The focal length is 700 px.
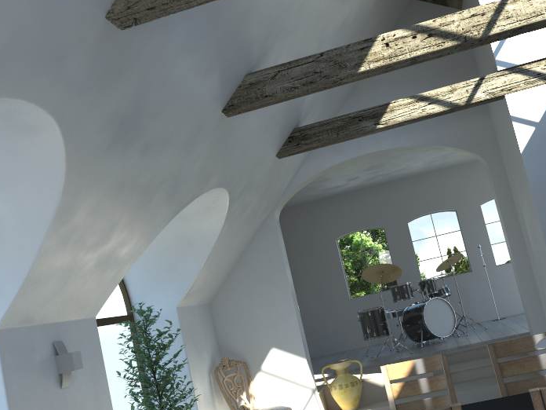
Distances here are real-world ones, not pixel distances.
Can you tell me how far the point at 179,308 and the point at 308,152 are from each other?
95.3 inches

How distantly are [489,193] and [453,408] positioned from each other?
34.9 feet

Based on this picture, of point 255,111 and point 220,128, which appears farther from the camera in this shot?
point 255,111

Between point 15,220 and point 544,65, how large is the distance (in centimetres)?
513

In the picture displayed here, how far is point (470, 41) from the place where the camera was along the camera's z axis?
4.97 meters

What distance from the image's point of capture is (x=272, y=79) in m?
5.24

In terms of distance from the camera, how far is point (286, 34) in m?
5.54

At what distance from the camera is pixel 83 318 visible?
17.6 ft

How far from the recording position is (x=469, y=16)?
498cm

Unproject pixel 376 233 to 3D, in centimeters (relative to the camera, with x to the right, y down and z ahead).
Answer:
(199, 55, 1340)

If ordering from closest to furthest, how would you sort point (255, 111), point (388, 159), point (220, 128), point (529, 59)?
1. point (220, 128)
2. point (255, 111)
3. point (529, 59)
4. point (388, 159)

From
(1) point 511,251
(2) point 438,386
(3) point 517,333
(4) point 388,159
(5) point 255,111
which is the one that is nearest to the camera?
(2) point 438,386

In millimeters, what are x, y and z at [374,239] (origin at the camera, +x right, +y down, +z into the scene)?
(1962, 660, 13396)

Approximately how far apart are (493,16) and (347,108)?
3.52 metres

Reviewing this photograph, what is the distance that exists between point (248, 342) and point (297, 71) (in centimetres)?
416

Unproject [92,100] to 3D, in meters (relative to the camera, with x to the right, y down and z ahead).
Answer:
(-0.96, -0.55, 3.71)

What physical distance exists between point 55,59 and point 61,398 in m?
2.56

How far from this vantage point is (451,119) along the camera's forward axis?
8123 millimetres

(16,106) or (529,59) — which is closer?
(16,106)

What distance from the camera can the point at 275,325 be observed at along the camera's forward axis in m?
8.32

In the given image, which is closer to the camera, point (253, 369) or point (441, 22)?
point (441, 22)

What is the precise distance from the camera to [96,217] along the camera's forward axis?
4559mm

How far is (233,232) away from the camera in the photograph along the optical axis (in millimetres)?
7568
